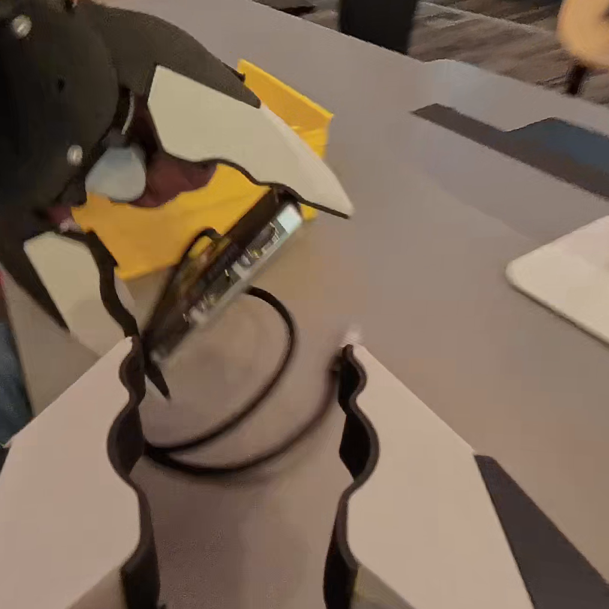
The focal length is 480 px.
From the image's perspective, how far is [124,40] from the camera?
18.8 cm

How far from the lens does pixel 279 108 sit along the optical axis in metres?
0.576

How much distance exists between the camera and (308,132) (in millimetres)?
480

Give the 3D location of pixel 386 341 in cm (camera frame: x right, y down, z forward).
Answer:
(6.3, 3.4, 40.2)

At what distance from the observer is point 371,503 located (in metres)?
0.078

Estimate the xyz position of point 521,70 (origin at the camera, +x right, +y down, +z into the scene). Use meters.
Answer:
(1.065, -1.138, 2.902)

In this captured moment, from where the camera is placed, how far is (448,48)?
3243 millimetres

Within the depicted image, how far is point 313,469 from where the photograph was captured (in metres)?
0.308

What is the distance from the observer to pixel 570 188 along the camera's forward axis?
575mm

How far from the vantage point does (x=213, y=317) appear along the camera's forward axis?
21.0cm

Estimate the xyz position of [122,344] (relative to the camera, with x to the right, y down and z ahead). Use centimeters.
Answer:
(-4.7, 1.1, 11.9)

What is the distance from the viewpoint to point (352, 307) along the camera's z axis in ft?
1.429
